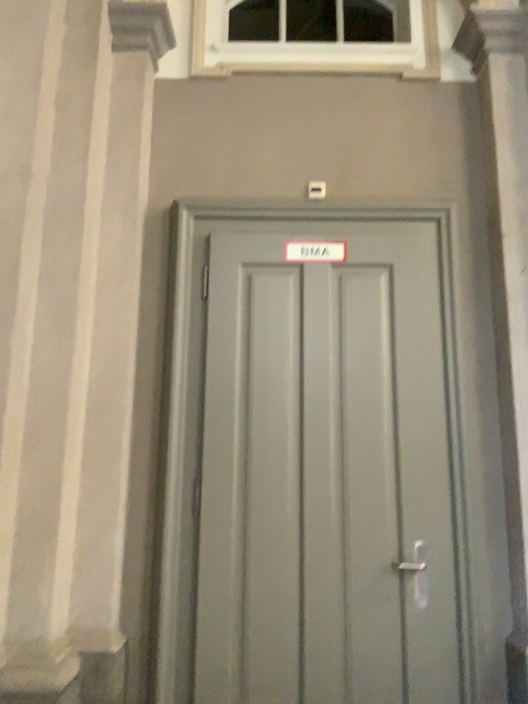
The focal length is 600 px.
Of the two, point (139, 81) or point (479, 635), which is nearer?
point (479, 635)

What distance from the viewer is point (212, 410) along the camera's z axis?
2711 millimetres

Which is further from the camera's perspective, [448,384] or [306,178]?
[306,178]

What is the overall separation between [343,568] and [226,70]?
8.47 ft

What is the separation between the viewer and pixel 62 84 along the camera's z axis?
2.72 meters

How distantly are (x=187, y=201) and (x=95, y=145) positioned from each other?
0.50 meters

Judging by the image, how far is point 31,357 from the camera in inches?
96.3

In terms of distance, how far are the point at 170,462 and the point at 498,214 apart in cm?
194

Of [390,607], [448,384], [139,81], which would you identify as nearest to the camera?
[390,607]

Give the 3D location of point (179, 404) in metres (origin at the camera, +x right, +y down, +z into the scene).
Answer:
(-0.39, 0.24, 2.74)

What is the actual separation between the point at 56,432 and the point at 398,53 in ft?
8.53

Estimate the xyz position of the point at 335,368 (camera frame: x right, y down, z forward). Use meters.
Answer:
(0.33, 0.07, 2.76)

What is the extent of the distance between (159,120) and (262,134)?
1.80 feet

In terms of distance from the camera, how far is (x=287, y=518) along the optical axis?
8.60 ft

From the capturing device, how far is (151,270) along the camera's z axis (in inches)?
116

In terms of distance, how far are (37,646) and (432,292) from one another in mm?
2262

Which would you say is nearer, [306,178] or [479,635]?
[479,635]

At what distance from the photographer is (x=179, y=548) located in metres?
2.61

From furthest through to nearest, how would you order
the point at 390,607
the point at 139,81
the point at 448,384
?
the point at 139,81, the point at 448,384, the point at 390,607

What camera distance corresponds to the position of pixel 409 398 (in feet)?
8.99

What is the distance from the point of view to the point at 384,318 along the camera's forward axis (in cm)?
282

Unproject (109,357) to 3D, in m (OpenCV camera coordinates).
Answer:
(-0.71, 0.02, 2.76)

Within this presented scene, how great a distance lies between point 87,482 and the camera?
258 centimetres
